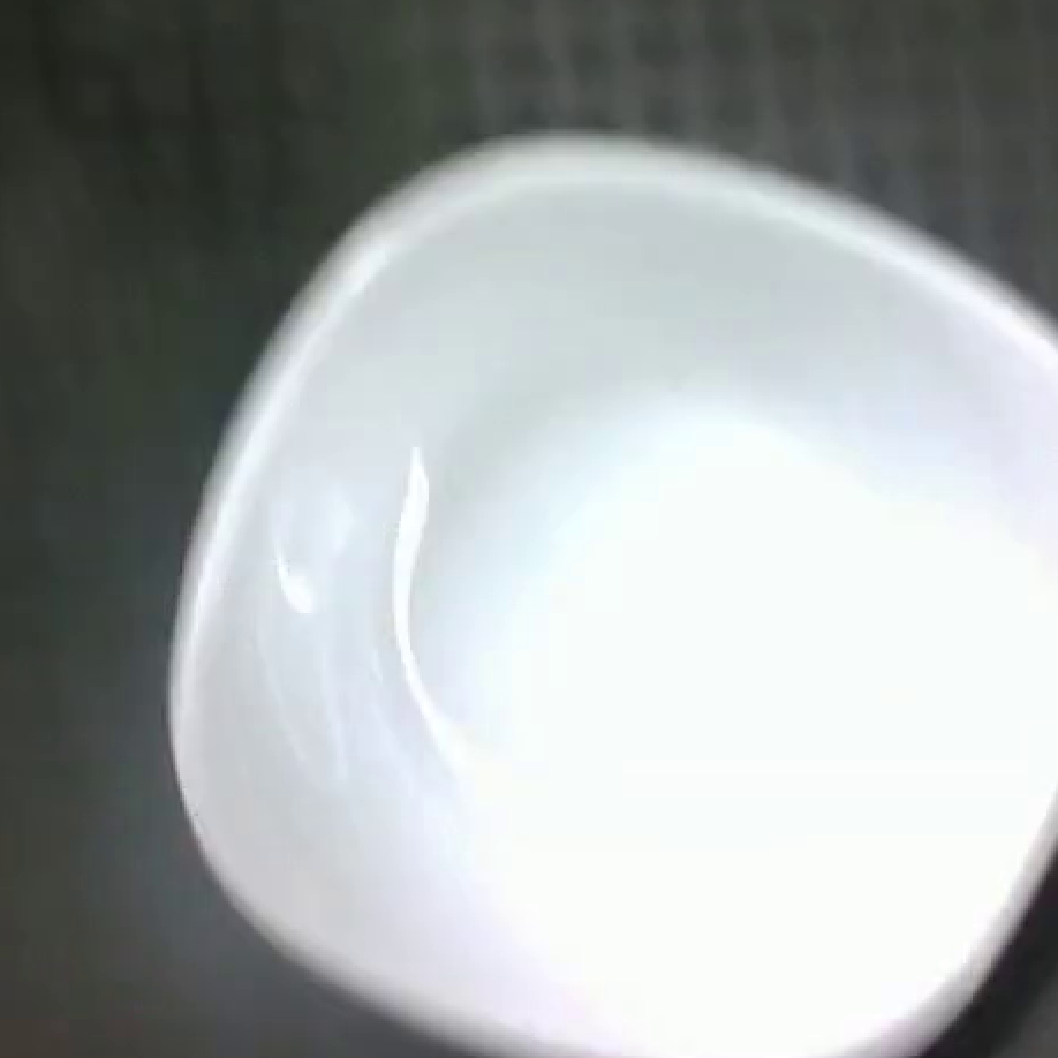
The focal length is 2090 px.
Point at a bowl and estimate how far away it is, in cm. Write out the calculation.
Pixel: (651, 623)
Opposite edges: (487, 1054), (812, 186)
Size in the image = sqrt((812 - 487)^2 + (1054 - 186)^2) = 927 px
Physical size: about 12.9 cm
Depth = focal length * physical size / size in the image = 2090 * 12.9 / 927 = 29.1 cm
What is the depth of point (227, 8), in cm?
30.7
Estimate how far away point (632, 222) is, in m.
0.290
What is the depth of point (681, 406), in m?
0.305
